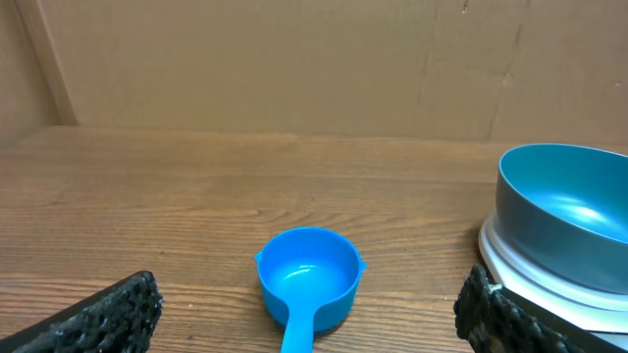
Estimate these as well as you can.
gripper lateral delta to the small blue scoop at <310, 265>	left: 0.4 cm
nearest fingertip candidate the blue bowl at <561, 200> vs the white scale at <592, 308>	the white scale
fingertip plane to the small blue scoop at <310, 265>	16.7 cm
